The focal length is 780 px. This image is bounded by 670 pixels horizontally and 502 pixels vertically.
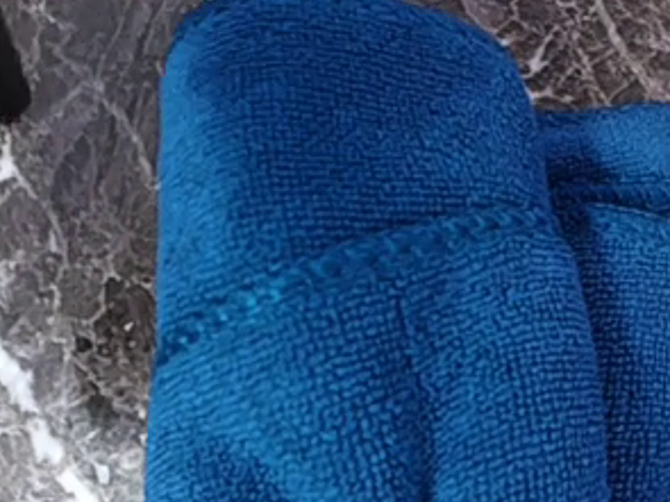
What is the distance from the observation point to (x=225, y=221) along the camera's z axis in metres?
0.097

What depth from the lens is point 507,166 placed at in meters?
0.108

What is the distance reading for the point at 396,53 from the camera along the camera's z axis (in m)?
0.108

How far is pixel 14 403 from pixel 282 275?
10.0cm

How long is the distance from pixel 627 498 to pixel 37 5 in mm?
203

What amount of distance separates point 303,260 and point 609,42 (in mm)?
93

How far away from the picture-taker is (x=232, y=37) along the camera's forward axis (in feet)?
0.344

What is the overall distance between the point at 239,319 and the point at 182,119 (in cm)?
3.2

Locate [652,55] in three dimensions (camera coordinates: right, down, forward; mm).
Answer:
(64, -39, 145)

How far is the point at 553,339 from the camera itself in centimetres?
9.3

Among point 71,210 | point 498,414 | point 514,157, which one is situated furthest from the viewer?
point 71,210

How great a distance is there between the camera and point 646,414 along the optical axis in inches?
4.42

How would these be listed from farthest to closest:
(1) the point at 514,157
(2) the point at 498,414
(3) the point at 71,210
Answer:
(3) the point at 71,210 → (1) the point at 514,157 → (2) the point at 498,414

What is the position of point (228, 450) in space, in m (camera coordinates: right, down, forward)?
(-0.012, 0.024, 0.089)

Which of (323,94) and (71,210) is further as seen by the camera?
(71,210)

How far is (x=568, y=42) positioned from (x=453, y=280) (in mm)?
82

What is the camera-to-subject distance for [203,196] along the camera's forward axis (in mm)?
100

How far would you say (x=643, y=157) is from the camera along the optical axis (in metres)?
0.131

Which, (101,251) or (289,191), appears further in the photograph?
(101,251)

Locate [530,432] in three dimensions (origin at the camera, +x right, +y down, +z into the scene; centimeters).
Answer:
(2.3, 2.1, 8.6)

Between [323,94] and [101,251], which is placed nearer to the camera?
[323,94]

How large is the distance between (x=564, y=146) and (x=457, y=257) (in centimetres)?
5.3

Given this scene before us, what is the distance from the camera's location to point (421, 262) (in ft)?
0.308
